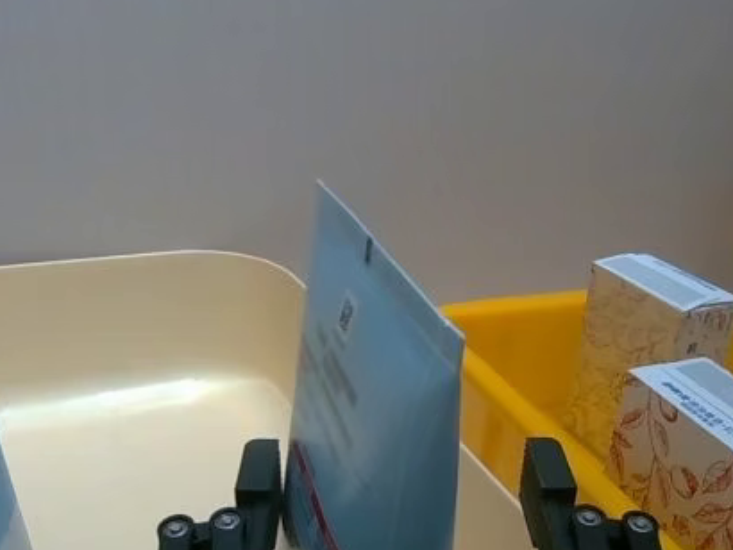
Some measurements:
Tell me the distance from the camera to the cream plastic bin seen at (131, 322). -> 37.2 cm
What's the depth to the tall pale-blue squeeze tube seen at (365, 349)? -> 14.1 cm
What depth does the camera see the spot at (134, 288) at? -> 36.9 cm
I'm trying to figure out if the spot at (572, 40) or the spot at (124, 518) is closer to the camera. Which? -> the spot at (124, 518)
The tall pale-blue squeeze tube seen at (365, 349) and the cream plastic bin seen at (131, 322): distance? -> 26.2 cm
Looking at this photo, is the spot at (126, 338) or the spot at (522, 122) farther from where the picture was taken? -> the spot at (522, 122)
How far back from the lens is the spot at (476, 343)? -> 36.0 cm
